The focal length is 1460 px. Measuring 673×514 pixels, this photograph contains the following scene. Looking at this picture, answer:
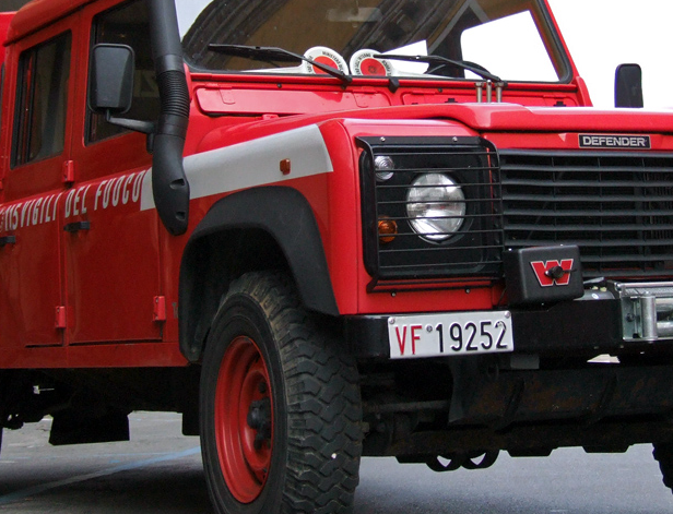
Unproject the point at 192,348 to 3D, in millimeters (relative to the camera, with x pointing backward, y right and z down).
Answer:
(-5622, -548, 350)

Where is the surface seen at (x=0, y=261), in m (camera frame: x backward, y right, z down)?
(-7.40, -1.69, 0.02)

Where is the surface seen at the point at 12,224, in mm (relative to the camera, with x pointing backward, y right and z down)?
(-7309, -1608, -164)

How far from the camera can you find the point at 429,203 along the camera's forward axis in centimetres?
467

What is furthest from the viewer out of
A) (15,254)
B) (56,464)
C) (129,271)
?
(56,464)

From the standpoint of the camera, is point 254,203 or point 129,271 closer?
point 254,203

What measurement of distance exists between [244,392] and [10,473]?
4.51 metres

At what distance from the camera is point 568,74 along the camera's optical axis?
669 centimetres

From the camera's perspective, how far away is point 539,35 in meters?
6.74

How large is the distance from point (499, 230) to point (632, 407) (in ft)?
3.04

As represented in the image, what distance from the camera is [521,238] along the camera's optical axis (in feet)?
15.7

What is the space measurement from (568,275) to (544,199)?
0.31 m

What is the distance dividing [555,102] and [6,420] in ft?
11.5

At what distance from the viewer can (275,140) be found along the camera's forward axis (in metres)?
5.00

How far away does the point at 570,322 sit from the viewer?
467 centimetres

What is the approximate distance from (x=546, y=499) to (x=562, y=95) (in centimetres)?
197

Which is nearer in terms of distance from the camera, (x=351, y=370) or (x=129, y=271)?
(x=351, y=370)

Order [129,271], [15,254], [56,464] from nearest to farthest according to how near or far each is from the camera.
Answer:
[129,271]
[15,254]
[56,464]

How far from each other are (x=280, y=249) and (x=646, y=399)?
139cm

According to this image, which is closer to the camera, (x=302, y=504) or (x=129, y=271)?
(x=302, y=504)

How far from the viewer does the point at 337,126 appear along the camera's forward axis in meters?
4.66

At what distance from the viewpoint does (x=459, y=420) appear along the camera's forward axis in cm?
493

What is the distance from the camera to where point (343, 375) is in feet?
15.8
